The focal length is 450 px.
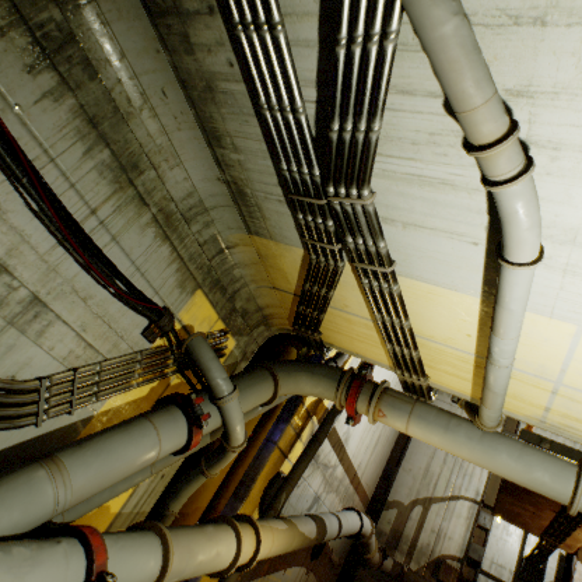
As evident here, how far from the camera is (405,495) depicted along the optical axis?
16283mm

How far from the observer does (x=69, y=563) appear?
351cm

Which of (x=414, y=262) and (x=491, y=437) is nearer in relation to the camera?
(x=414, y=262)

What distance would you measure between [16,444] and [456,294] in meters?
4.16

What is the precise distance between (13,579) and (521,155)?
413 cm

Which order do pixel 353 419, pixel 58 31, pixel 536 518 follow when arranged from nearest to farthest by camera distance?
1. pixel 58 31
2. pixel 353 419
3. pixel 536 518

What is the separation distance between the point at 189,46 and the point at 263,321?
4.10 m

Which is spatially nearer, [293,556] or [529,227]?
[529,227]

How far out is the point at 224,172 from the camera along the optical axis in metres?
4.60

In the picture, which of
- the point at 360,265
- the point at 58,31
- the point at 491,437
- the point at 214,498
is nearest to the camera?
the point at 58,31

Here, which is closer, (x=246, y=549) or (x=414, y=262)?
(x=414, y=262)

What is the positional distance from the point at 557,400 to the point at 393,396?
212cm

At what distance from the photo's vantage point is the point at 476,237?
3443 millimetres

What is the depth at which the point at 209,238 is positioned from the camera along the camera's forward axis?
535 centimetres

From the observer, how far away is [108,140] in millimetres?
3968

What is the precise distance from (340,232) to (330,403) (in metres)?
6.80

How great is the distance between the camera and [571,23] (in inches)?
79.5

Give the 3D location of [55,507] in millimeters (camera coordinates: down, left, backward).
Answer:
(1685, 1844, -3765)

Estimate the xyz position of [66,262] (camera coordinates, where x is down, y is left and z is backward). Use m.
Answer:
(-0.27, 1.94, -4.00)

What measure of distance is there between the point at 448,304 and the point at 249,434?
13.4 ft

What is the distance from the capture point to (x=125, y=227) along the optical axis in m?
4.38

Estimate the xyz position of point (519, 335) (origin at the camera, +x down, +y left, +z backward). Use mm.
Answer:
(376, -2014, -3850)

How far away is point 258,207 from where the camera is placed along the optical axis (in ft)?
15.7
